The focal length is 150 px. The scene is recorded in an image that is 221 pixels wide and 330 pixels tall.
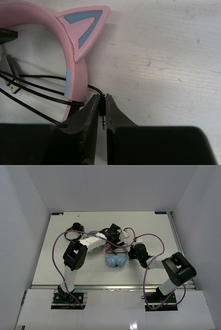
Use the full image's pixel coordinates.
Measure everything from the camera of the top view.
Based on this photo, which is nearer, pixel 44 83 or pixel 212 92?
pixel 212 92

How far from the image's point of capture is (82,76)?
128 mm

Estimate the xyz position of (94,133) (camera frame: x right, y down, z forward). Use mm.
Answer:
(-12, 40, 120)

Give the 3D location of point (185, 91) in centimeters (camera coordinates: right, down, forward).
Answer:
(6.7, 0.8, 13.5)

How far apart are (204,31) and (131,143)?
0.140 metres

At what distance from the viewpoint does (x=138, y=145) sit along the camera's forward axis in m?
0.031

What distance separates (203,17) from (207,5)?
0.011 metres

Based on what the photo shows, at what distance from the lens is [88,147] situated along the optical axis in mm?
85

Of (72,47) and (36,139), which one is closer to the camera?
(36,139)

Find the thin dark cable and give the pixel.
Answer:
(31, 88)

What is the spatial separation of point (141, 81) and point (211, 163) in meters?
0.117

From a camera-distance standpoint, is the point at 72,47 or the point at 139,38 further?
the point at 139,38

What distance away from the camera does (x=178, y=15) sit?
0.454 ft

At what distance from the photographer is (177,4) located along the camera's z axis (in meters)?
0.139

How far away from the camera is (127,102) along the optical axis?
0.147 metres

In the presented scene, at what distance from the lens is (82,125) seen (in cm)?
7.7

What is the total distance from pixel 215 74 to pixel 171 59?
0.038 metres

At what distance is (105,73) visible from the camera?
153 millimetres

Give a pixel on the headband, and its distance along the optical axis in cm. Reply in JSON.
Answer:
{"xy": [69, 37], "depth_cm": 12.8}
